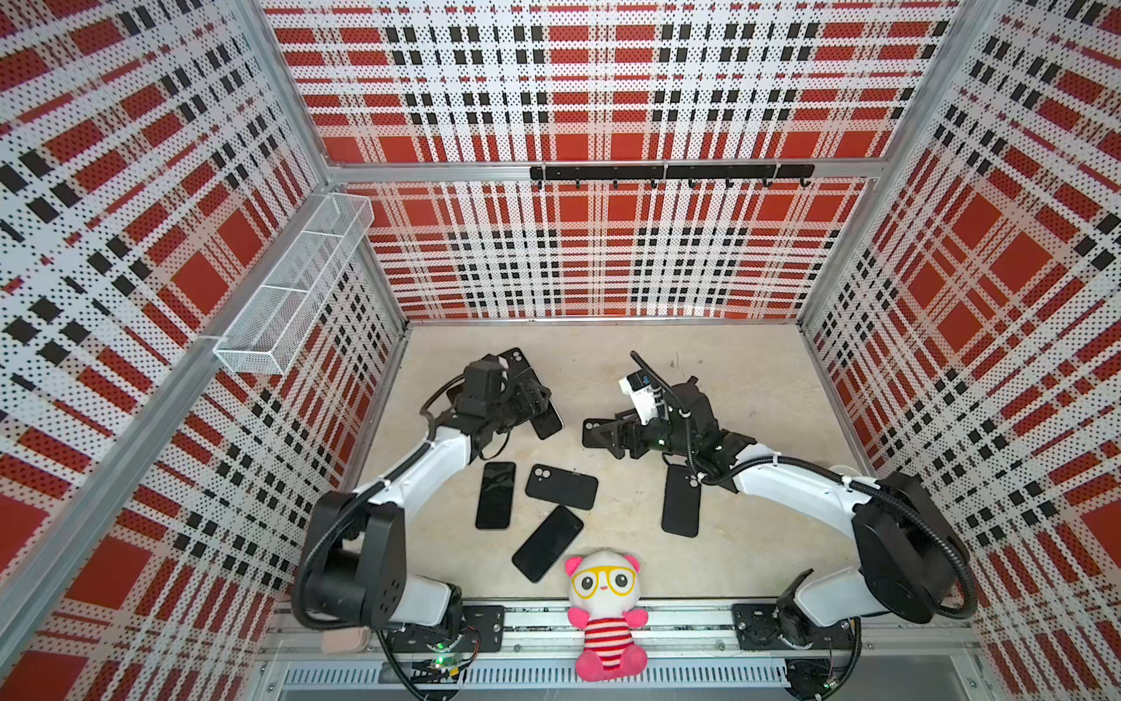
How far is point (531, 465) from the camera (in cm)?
95.0
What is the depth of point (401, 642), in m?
0.732
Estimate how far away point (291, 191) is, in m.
0.832
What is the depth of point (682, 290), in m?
1.227
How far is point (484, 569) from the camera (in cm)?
82.7
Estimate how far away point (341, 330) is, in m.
0.997
